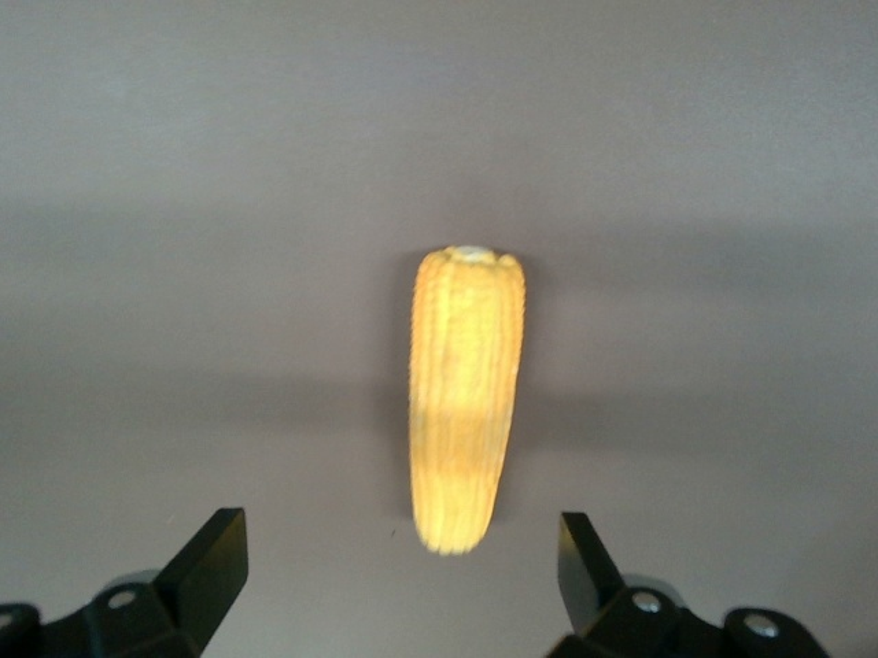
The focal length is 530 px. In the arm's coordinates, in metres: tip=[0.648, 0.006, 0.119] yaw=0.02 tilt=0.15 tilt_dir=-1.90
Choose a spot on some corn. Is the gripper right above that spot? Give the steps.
Corn: at (465, 398)
Spot straight below the gripper: (425, 417)
Offset right in the image: about 0.018 m
Offset up in the image: about 0.012 m
Image right, in the arm's axes = (cos(yaw), sin(yaw)) = (cos(0.02), sin(0.02)) = (1.000, 0.020)
Image up, in the arm's axes = (-sin(yaw), cos(yaw)) = (-0.020, 1.000)
Move = offset right * image right + offset up * image up = 0.018 * (1.000, 0.020) + 0.012 * (-0.020, 1.000) = (0.018, 0.012) m
Target = tip + move = (0.648, 0.006) + (0.018, 0.012) = (0.666, 0.018) m
Distance to move = sqrt(0.018^2 + 0.012^2) = 0.022 m
Lined up (within 0.02 m)? 0.022 >= 0.02, so no
